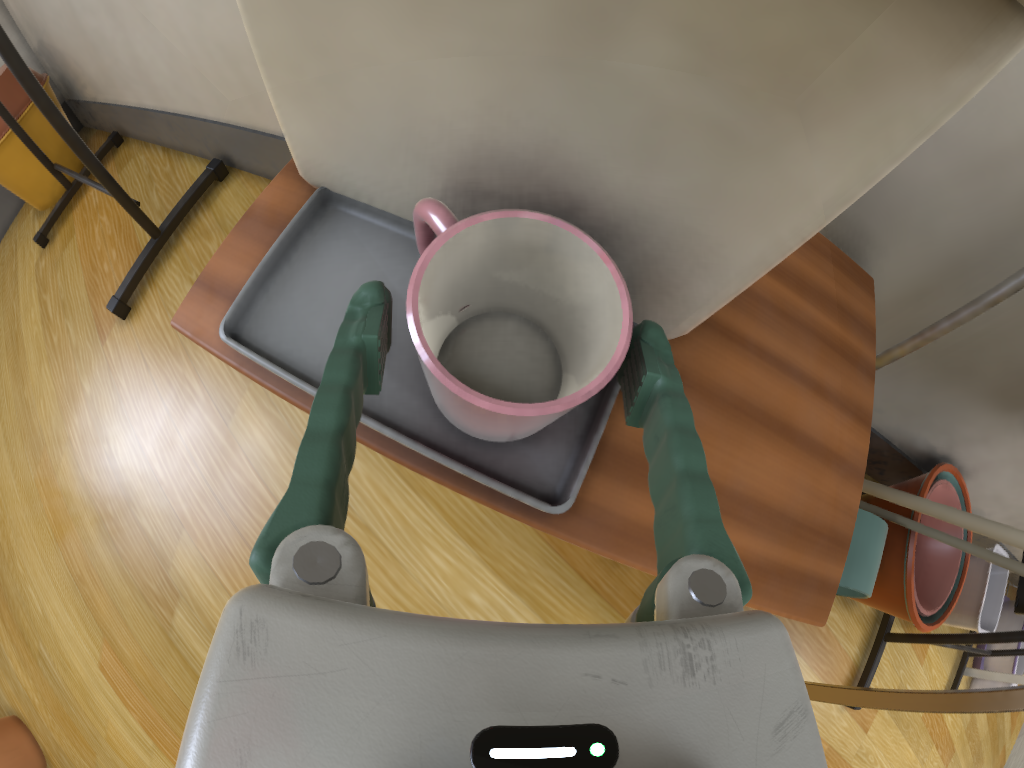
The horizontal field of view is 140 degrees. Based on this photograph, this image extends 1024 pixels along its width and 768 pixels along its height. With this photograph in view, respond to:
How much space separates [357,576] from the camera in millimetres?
65

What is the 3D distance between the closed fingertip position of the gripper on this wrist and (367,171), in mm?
125

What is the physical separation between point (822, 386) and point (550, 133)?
0.28m

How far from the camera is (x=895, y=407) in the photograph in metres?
0.50

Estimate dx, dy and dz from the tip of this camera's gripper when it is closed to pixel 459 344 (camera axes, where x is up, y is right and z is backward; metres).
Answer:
(0.000, -0.028, -0.047)

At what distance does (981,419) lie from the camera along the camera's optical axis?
370mm

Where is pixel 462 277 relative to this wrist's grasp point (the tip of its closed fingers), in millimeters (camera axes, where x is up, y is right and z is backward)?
(26, -21, -4)

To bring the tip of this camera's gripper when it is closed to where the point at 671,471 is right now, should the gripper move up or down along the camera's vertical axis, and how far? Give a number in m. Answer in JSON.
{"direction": "down", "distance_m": 0.046}

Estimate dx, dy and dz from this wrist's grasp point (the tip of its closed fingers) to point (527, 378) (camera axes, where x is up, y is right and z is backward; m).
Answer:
(-0.018, 0.009, -0.047)

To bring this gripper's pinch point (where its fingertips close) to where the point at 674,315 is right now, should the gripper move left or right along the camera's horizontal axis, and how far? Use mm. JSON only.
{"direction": "right", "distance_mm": 85}

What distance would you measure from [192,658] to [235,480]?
358 millimetres

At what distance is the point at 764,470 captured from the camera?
23.8 centimetres

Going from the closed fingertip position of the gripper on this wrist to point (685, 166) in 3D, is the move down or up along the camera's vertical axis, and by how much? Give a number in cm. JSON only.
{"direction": "up", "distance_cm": 5.4}

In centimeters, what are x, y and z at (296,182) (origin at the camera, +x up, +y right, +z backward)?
(14.5, -15.5, -24.9)

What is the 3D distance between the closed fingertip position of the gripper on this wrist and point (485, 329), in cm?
5.4

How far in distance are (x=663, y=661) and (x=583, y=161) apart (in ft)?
0.51

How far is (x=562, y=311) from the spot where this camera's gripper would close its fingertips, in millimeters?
38

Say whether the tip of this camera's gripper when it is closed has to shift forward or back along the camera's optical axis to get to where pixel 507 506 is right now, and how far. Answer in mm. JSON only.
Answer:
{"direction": "forward", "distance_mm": 39}

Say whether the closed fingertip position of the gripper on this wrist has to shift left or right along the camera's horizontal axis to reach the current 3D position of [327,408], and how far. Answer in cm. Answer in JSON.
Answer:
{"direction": "left", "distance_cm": 4.8}

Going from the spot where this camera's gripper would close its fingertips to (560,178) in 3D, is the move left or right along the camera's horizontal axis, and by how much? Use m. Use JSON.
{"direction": "right", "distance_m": 0.020}
